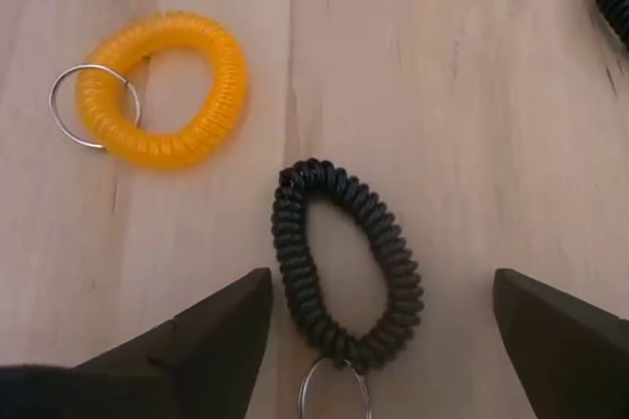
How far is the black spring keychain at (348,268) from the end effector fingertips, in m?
0.012m.

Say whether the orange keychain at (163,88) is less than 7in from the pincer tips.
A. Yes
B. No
A.

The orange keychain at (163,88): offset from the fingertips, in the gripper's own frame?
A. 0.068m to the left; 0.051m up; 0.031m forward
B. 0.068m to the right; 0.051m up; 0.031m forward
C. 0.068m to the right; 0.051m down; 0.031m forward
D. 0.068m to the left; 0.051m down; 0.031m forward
A.

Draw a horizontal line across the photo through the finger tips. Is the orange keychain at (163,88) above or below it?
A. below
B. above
B.

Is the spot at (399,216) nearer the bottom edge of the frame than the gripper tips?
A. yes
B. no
B.

